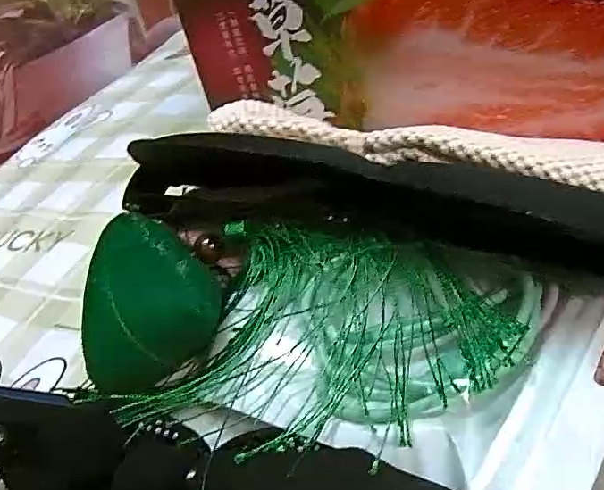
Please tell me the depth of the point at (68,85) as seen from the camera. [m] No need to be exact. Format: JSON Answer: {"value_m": 0.69}
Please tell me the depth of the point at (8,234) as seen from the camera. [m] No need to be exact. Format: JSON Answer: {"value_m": 0.43}
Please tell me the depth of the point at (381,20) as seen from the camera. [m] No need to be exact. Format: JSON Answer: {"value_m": 0.27}
